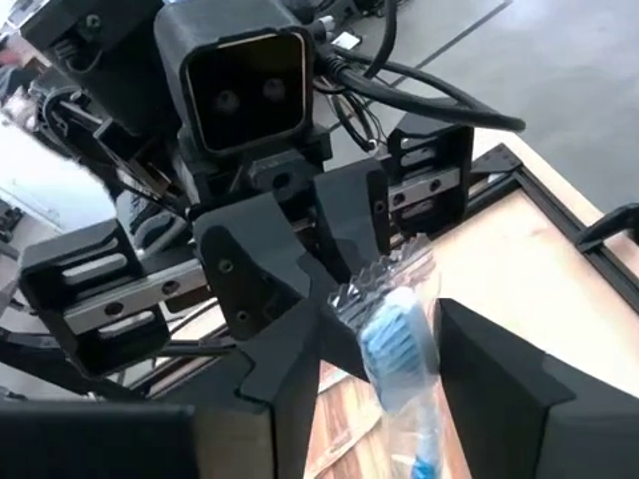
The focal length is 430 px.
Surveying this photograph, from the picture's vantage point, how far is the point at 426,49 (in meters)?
2.909

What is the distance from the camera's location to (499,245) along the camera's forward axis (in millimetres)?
535

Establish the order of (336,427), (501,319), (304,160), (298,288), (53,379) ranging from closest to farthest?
(298,288)
(304,160)
(501,319)
(336,427)
(53,379)

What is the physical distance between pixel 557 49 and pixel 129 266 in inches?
98.38

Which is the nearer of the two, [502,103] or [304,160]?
[304,160]

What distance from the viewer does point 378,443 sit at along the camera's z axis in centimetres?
47.5

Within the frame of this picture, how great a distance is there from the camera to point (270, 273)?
141 mm

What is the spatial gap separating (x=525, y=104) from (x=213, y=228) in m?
2.191

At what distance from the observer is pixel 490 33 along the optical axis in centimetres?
257.6

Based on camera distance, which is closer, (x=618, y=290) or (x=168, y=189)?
(x=168, y=189)

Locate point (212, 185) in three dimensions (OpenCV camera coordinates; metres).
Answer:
(-0.041, -0.021, 0.169)

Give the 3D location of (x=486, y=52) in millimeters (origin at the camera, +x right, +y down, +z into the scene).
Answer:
(978, -1096, 2479)

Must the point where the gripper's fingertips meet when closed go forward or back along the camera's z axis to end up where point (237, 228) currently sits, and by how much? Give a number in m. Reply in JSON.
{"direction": "forward", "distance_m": 0.037}

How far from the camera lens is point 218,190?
170 mm

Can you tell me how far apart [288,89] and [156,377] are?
74.8 centimetres

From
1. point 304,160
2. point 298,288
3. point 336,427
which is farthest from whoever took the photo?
point 336,427

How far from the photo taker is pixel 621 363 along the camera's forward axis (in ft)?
1.241

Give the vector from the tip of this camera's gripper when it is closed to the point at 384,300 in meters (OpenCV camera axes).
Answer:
(-0.001, -0.006, -0.014)

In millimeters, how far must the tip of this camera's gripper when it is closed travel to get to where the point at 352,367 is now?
29

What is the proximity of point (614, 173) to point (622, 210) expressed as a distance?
130.5 cm

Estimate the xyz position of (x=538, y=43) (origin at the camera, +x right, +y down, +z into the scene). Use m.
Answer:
(1.157, -1.038, 2.221)

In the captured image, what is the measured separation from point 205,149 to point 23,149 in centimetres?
438.3

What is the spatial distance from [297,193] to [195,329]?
72.8 centimetres

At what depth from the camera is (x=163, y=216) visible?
106.4cm

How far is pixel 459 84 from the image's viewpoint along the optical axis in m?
2.431

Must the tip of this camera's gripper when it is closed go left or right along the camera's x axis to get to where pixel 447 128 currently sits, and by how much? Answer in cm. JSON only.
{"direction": "right", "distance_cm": 4.0}

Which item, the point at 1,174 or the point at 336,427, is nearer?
the point at 336,427
